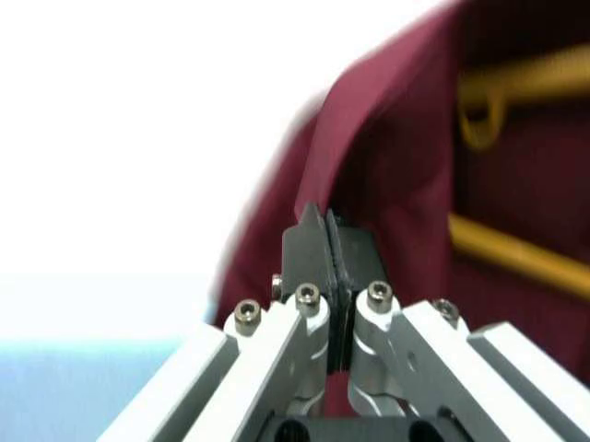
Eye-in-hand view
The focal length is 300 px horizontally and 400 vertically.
point x=272, y=134 depth (from camera): 50 cm.
point x=251, y=145 range from camera: 50 cm.
measured depth of point x=132, y=129: 47 cm.
point x=132, y=129 / point x=108, y=161 distance: 5 cm.
depth to point x=60, y=130: 46 cm.
point x=60, y=133 camera distance: 46 cm.
point x=108, y=161 depth: 47 cm.
